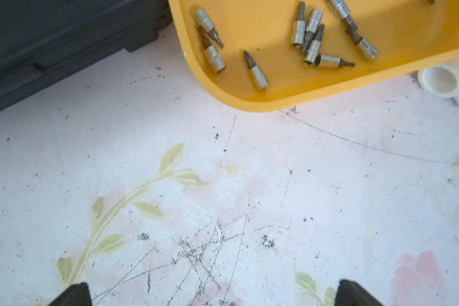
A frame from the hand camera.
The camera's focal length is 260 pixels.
- Compared with the spot now at the image centre, does the storage box located at (309,94) slip out of the picture later or earlier when the camera turns left?
- earlier
- Moving the storage box located at (309,94) away from the photo's centre by pushing: which side is the pusher on, left or right?
- left
